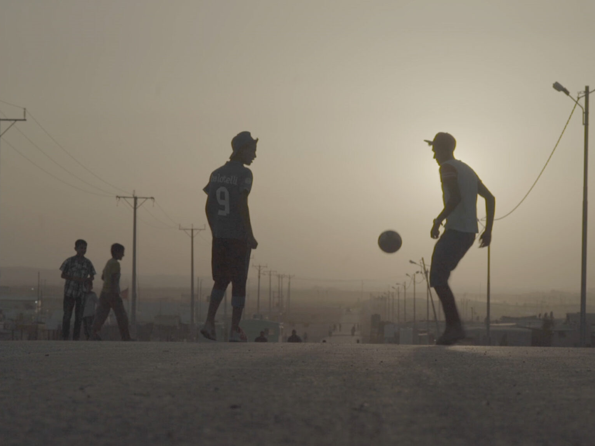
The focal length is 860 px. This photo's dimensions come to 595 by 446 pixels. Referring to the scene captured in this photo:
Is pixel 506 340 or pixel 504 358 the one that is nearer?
pixel 504 358

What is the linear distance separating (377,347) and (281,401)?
4.21 metres

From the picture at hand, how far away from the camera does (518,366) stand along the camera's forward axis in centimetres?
521

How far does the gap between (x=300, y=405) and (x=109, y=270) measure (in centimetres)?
1018

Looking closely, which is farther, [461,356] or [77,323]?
[77,323]

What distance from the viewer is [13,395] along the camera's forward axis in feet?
12.0

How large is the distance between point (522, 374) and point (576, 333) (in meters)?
66.3

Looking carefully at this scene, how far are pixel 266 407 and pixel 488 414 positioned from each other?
843 mm

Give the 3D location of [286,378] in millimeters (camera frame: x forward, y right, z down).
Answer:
(4294, -55, 773)

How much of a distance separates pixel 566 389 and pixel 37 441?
247cm

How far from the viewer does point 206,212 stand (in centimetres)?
895

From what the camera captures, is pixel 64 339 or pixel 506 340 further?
pixel 506 340

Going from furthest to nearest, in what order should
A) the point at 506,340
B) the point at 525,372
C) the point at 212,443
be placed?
the point at 506,340 → the point at 525,372 → the point at 212,443

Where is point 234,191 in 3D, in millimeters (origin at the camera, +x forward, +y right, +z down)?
(8792, -642, -318)

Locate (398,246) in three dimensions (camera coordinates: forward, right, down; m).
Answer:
(15.28, 1.80, 0.41)

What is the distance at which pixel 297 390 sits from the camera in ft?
12.5

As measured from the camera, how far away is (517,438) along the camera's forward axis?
2.81m

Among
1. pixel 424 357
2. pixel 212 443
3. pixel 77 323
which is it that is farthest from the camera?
pixel 77 323

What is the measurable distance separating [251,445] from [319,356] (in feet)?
10.8

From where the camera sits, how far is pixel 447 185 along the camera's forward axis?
27.4ft

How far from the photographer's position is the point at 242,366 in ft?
16.1

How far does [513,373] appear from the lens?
4.76 meters

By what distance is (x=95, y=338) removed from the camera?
13.6 metres
